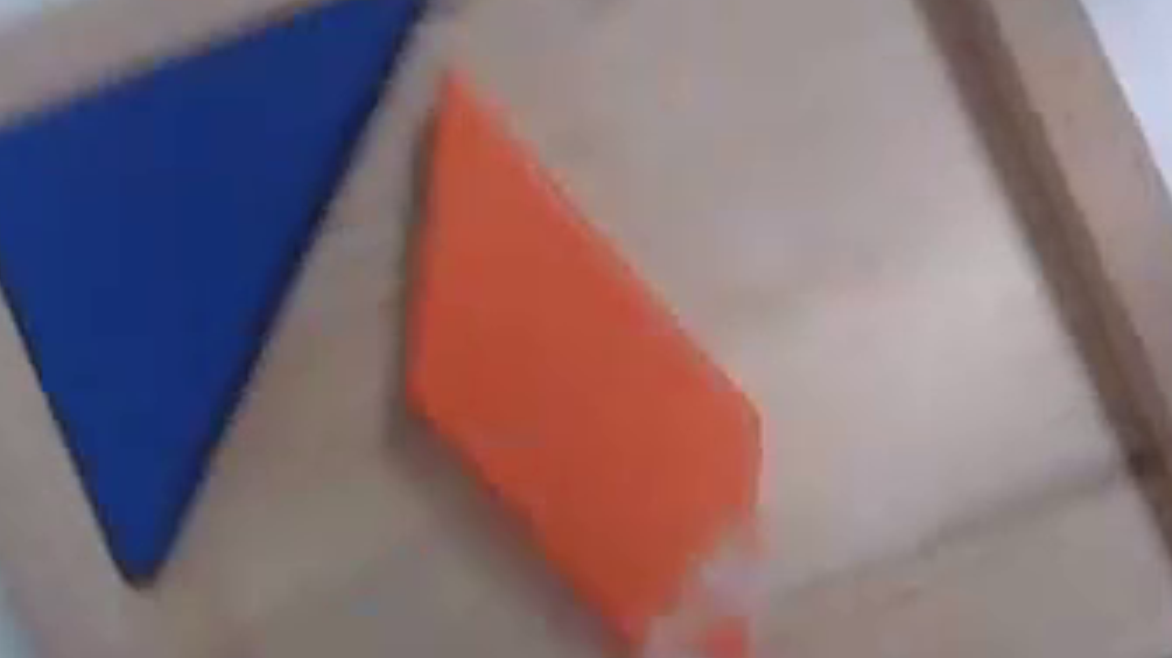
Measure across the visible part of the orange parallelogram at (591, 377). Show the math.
Real size ≈ 2.4 cm
Edges: (473, 476), (670, 313)
Size in pixels = sqrt((670 - 473)^2 + (476 - 313)^2) = 256 px
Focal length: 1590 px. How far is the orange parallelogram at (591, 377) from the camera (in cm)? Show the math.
Distance from the camera = focal length * real size / size in pixels = 1590 * 2.4 / 256 = 14.9 cm
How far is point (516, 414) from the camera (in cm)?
14.8
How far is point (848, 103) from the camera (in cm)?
15.0
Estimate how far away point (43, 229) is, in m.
0.138
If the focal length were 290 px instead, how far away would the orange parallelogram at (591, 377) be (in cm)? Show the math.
Distance from the camera = focal length * real size / size in pixels = 290 * 2.4 / 256 = 2.7 cm
